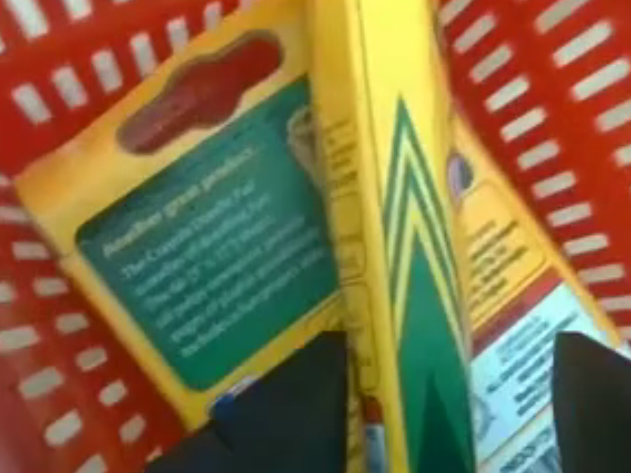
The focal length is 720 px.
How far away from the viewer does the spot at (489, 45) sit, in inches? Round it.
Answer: 5 in
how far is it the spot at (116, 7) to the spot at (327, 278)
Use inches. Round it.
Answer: 2 in
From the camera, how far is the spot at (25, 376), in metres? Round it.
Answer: 0.10 m
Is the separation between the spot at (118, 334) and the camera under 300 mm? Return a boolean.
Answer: True
